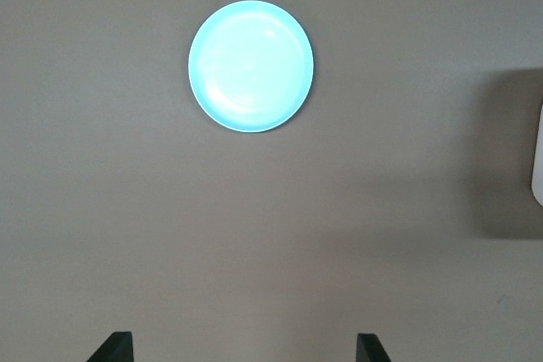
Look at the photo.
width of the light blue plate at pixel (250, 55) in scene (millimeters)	184
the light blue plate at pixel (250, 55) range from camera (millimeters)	562
